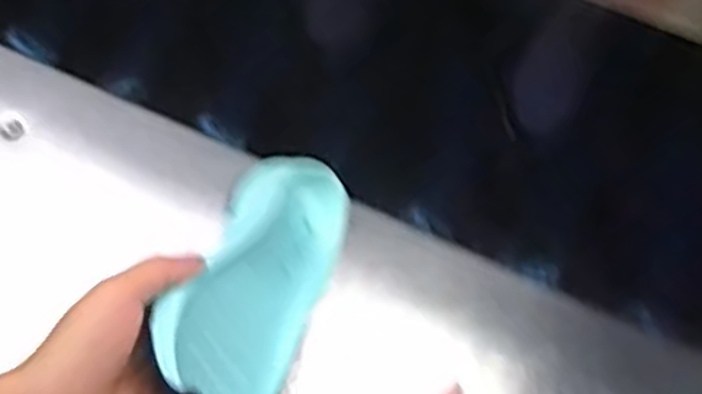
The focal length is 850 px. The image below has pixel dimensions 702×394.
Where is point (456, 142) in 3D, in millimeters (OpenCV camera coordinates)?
(92, -49, 783)

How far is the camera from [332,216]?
1.643 feet

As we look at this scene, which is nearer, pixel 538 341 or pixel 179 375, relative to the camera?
pixel 179 375

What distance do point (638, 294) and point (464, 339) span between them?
171 mm

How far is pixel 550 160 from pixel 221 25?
12.45 inches

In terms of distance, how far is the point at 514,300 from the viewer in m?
0.655

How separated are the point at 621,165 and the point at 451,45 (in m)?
0.179

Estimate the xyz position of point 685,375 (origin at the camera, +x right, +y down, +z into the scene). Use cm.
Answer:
(24.6, 13.3, 65.7)

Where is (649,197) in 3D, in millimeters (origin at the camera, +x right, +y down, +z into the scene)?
(246, 1, 739)

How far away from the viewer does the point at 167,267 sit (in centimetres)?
38.3

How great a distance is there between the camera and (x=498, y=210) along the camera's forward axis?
77.3 centimetres

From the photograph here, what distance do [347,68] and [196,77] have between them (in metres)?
0.136

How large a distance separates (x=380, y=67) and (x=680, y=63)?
0.250 meters

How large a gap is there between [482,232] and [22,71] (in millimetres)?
418

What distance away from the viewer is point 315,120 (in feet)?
2.556

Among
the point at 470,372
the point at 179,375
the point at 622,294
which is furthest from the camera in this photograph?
the point at 622,294

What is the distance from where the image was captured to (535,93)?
77.4 cm

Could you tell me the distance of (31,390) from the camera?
1.121ft

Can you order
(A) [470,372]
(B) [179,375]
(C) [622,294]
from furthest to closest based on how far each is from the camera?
(C) [622,294] → (A) [470,372] → (B) [179,375]

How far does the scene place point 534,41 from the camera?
773 millimetres

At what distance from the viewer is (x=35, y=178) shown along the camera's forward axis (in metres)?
0.649

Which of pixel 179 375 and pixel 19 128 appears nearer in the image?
pixel 179 375
